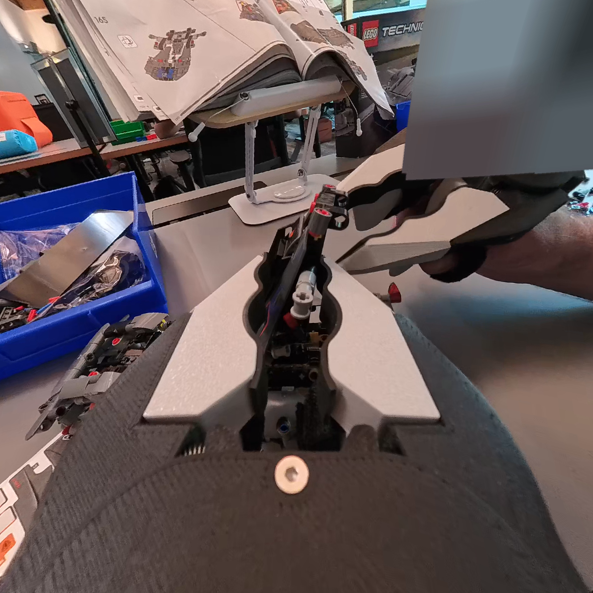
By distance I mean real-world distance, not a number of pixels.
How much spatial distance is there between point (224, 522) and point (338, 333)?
0.176ft

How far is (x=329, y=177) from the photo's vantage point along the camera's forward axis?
580 millimetres

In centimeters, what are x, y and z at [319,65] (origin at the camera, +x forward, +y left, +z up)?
(39.0, -3.5, 34.4)

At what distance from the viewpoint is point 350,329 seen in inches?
3.43

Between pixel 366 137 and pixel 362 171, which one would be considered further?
pixel 366 137

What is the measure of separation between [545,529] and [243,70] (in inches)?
16.83

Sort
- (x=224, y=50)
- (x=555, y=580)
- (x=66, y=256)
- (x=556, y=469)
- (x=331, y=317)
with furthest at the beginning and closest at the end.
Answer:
(x=66, y=256)
(x=224, y=50)
(x=556, y=469)
(x=331, y=317)
(x=555, y=580)

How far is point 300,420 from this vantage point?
0.153m

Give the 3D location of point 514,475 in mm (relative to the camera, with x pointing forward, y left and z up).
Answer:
(54, -42, -34)

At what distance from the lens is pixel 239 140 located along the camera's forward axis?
1229 millimetres

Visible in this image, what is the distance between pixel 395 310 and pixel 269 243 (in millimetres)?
215

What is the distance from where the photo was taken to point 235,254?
39.1 centimetres

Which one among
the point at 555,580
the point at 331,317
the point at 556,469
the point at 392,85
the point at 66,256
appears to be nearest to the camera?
the point at 555,580

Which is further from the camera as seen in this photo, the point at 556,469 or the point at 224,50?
the point at 224,50

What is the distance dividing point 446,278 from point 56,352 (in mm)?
360

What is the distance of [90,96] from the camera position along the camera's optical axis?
103.7cm

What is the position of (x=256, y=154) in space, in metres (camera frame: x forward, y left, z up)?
(1.323, 0.198, 0.713)

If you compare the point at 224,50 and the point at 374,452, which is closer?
the point at 374,452

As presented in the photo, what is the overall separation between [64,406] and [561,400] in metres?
0.343

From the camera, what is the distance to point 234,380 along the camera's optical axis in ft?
0.235

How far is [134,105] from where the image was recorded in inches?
11.65

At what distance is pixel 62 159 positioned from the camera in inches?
50.64

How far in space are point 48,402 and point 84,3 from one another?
415 millimetres
